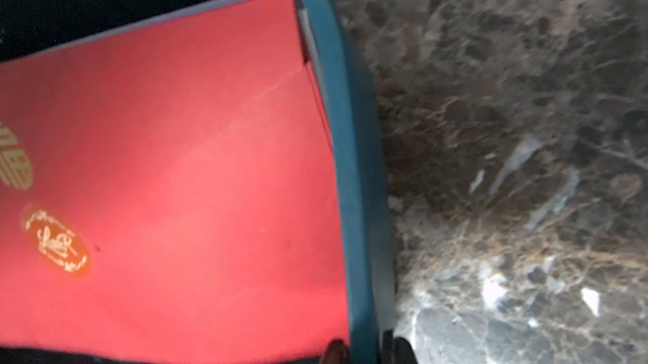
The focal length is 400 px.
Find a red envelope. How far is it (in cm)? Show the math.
Pixel: (88, 197)
Endpoints: (40, 53), (116, 359)
Size in the image = sqrt((116 - 40)^2 + (359 - 53)^2) = 315 px
Actual size: about 10.7 cm
Distance from the camera = focal length * actual size / size in the image = 400 * 10.7 / 315 = 13.6 cm
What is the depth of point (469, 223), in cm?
14.3
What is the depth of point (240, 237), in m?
0.119
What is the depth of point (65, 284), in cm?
14.5
